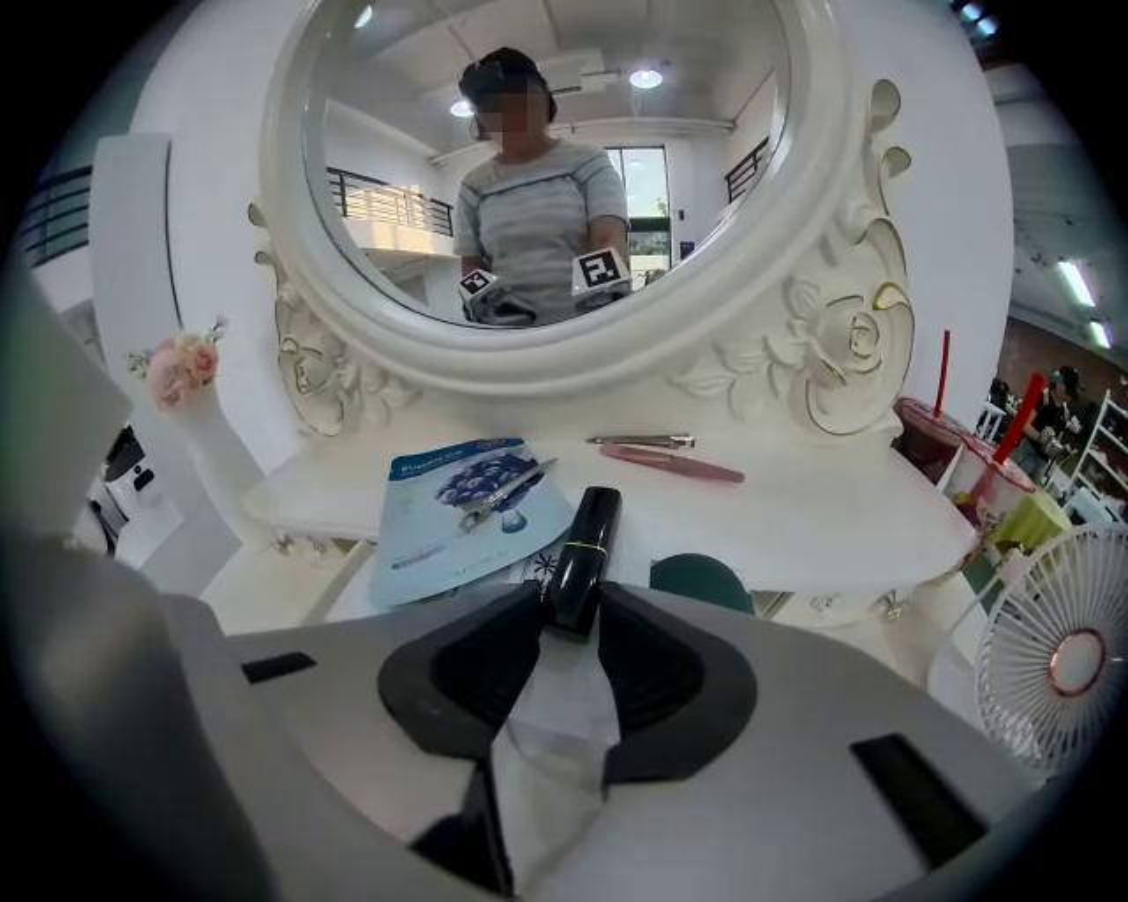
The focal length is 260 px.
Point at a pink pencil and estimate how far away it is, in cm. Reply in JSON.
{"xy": [670, 462], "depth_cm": 18.3}
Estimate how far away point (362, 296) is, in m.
0.179
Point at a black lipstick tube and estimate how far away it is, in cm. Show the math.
Pixel: (582, 547)
Edges: (561, 629), (602, 487)
Apparent size = √((602 - 561)² + (629 - 487)²) = 148 px
Real size ≈ 7.5 cm
Depth = focal length × real size / apparent size = 260 × 7.5 / 148 = 13.2 cm
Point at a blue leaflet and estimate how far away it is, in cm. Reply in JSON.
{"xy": [469, 502], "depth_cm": 16.1}
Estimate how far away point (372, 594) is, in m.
0.110
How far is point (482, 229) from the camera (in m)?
0.578
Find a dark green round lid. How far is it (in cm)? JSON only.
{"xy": [702, 578], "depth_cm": 10.4}
